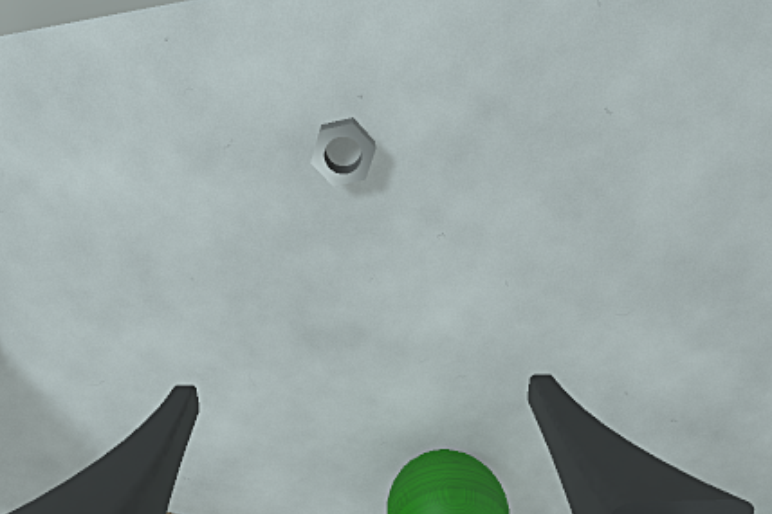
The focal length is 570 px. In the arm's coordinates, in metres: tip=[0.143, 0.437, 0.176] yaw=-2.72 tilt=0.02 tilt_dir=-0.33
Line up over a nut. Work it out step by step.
Nut: at (336, 170)
Going straight down, the gripper lands at: (360, 201)
Offset right in the image ≈ -0.010 m
Offset up in the image ≈ 0.019 m
Image right, in the arm's axes = (cos(yaw), sin(yaw)) = (cos(-2.72), sin(-2.72)) = (-0.912, -0.409)
Image up, in the arm's axes = (-sin(yaw), cos(yaw)) = (0.409, -0.912)
Move = offset right · image right + offset up · image up = -0.010 · (-0.912, -0.409) + 0.019 · (0.409, -0.912) = (0.017, -0.013) m
Goal = tip + move = (0.143, 0.437) + (0.017, -0.013) = (0.160, 0.424) m
Length of the move = √(0.017² + (-0.013)²) = 0.021 m
Lined up before moving (within 0.02 m)? 0.021 ≥ 0.02, so no
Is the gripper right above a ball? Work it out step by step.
Ball: at (446, 493)
Going straight down, the gripper lands at: (360, 201)
Offset right in the image ≈ 0.040 m
Offset up in the image ≈ -0.141 m
Image right, in the arm's axes = (cos(yaw), sin(yaw)) = (cos(-2.72), sin(-2.72)) = (-0.912, -0.409)
Image up, in the arm's axes = (-sin(yaw), cos(yaw)) = (0.409, -0.912)
Move = offset right · image right + offset up · image up = 0.040 · (-0.912, -0.409) + (-0.141) · (0.409, -0.912) = (-0.094, 0.112) m
Goal = tip + move = (0.143, 0.437) + (-0.094, 0.112) = (0.049, 0.549) m
Length of the move = √((-0.094)² + 0.112²) = 0.146 m
Lined up (within 0.02 m)? 0.146 ≥ 0.02, so no
